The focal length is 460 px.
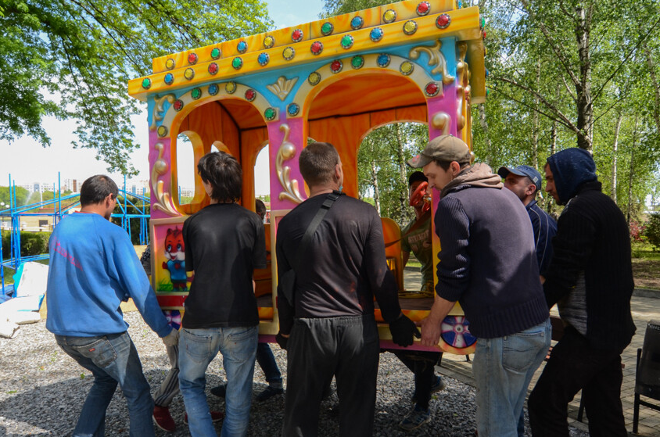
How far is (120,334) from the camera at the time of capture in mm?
2999

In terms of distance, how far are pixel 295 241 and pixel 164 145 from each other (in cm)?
182

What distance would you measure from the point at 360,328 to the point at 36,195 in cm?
3143

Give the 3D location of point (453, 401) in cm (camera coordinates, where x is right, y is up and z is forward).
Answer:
(120, -178, 439)

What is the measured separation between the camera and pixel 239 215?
2.94 m

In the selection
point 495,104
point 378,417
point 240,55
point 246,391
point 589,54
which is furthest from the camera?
point 495,104

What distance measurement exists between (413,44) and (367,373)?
203 cm

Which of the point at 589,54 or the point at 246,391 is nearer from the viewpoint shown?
the point at 246,391

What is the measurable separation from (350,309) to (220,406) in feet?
8.85

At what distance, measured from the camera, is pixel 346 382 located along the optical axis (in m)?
2.42

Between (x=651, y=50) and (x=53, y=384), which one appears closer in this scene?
(x=53, y=384)

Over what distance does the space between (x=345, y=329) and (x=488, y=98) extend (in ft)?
44.9

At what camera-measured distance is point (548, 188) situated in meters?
2.92

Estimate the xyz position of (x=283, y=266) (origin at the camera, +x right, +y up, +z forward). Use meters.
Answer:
(-0.27, -0.28, 2.66)

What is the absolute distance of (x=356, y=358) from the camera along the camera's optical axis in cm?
240

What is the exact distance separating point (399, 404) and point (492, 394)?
2400 mm

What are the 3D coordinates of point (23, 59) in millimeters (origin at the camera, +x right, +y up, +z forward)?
(-7881, 4080, 12097)

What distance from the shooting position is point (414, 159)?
261 centimetres

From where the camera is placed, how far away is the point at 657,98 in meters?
14.0

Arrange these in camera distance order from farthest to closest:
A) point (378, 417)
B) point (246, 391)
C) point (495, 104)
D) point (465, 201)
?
1. point (495, 104)
2. point (378, 417)
3. point (246, 391)
4. point (465, 201)

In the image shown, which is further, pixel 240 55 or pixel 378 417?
pixel 378 417

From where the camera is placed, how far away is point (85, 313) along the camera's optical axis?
9.33 ft

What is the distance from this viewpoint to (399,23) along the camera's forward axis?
2.98 m
